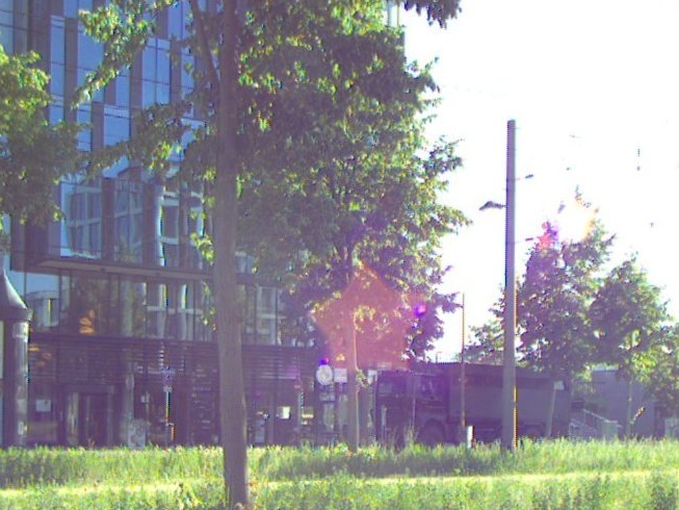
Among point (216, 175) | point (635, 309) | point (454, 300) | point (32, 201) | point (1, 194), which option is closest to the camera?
point (216, 175)

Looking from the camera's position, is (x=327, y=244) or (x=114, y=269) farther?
(x=114, y=269)

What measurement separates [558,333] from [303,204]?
23826 mm

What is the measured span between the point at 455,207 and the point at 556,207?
2279 cm

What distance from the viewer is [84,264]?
4818cm

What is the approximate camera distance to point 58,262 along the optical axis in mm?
48310

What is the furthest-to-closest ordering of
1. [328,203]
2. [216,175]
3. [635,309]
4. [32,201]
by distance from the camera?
[635,309], [328,203], [32,201], [216,175]

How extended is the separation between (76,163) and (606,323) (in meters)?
22.5

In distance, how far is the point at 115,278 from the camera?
158ft

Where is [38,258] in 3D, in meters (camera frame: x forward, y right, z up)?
(45.66, -13.64, -0.06)

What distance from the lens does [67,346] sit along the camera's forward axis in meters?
54.3

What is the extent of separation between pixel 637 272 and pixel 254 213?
12757 mm

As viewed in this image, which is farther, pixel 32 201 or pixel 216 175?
pixel 32 201

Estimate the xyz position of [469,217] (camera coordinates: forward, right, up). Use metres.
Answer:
(24.42, 2.91, 0.77)

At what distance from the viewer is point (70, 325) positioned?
151 ft

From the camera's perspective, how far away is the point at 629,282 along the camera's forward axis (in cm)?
2982

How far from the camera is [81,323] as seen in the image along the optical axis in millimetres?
50067

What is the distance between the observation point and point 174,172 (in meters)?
8.82

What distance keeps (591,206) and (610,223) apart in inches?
45.5

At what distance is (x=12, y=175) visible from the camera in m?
19.0

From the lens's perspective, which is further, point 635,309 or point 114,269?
point 114,269

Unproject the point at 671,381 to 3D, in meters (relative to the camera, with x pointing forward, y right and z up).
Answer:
(51.10, 15.78, -5.93)

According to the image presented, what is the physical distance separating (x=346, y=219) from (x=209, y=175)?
13.5 meters
